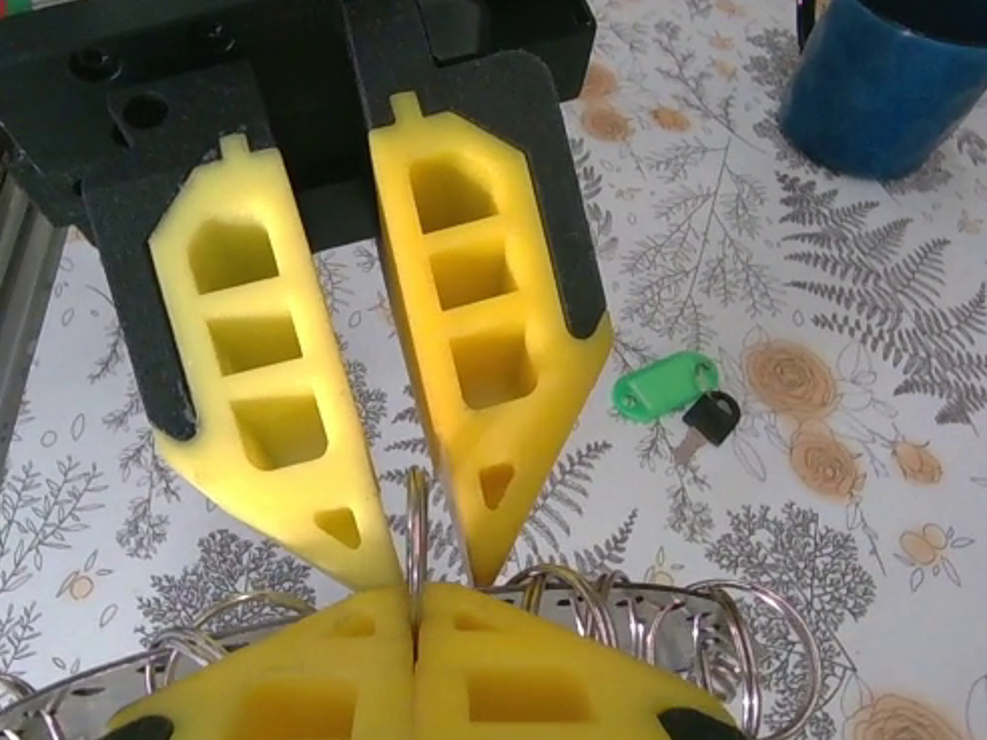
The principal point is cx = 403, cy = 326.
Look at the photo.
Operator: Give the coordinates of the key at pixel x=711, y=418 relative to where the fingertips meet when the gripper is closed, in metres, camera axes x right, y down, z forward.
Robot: (0.124, 0.002, 0.225)
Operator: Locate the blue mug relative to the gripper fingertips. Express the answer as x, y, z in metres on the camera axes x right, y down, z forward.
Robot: (0.233, -0.161, 0.260)
